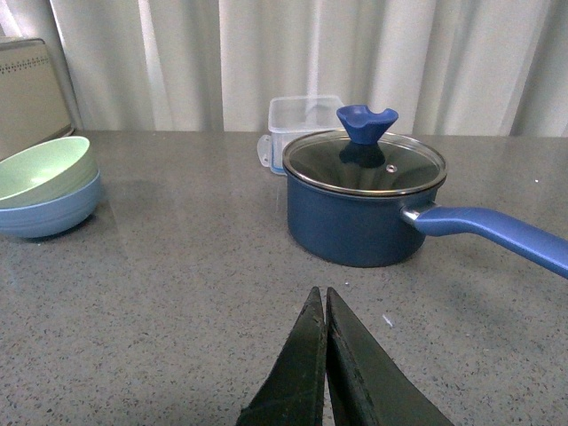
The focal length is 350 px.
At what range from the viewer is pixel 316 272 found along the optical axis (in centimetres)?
35.3

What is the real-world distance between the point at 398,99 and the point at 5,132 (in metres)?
0.683

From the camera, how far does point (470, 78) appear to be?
2.196ft

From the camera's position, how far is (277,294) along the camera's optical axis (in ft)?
1.074

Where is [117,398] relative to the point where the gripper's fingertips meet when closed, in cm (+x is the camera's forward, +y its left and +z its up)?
(14.1, 12.3, -10.3)

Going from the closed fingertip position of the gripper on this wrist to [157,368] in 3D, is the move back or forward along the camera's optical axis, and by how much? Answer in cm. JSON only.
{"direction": "forward", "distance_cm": 16.0}

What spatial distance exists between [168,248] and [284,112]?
0.426 meters

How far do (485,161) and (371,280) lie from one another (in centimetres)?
40.5

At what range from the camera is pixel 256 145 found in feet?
2.207

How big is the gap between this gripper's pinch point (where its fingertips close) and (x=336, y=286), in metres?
0.244

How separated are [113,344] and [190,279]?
0.295 ft

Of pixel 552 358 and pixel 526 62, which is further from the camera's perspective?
pixel 526 62

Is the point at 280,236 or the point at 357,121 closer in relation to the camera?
the point at 357,121

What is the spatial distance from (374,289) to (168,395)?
0.642 ft

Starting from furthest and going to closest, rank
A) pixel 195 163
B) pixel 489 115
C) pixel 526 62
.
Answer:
pixel 489 115 > pixel 526 62 > pixel 195 163

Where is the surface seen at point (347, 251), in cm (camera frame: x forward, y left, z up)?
(34.8, -6.2, -3.4)

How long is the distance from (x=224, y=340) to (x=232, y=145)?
45.3 cm

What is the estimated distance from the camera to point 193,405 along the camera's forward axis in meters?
0.236

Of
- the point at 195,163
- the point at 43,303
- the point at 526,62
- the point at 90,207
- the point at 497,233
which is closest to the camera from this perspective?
the point at 497,233

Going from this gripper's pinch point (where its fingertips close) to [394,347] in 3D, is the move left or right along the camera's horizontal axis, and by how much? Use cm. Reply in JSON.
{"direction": "right", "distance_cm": 7.9}

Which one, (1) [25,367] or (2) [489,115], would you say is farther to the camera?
(2) [489,115]

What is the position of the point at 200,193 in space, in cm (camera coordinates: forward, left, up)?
(50.5, 12.0, 3.5)

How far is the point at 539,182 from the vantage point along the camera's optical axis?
1.763 feet

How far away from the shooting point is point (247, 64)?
67.7 centimetres

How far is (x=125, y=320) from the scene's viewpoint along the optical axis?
301 mm

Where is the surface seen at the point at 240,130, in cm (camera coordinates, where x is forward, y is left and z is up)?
(75.0, 9.4, 18.3)

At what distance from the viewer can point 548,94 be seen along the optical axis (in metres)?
0.700
